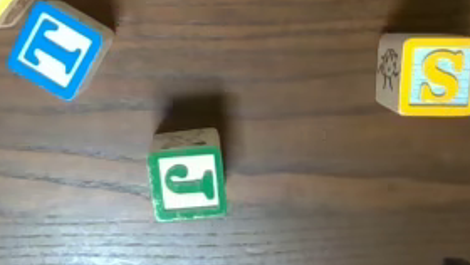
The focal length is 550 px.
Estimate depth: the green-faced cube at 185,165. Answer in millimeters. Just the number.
221
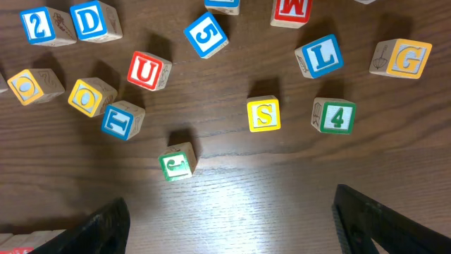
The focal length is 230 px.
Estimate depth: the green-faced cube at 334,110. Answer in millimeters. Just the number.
214
